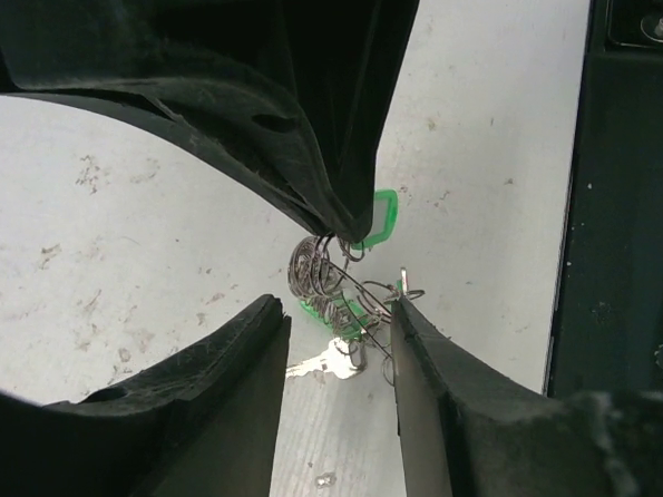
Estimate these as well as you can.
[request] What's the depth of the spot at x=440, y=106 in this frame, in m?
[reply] Roughly 0.354 m.
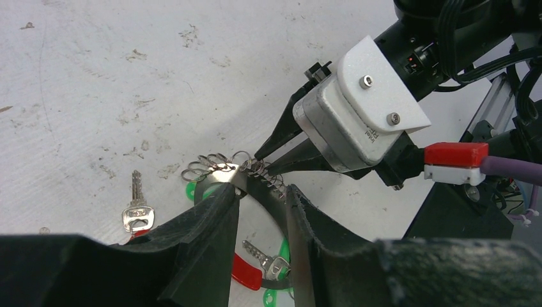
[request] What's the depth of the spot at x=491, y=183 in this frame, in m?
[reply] Roughly 0.435 m.
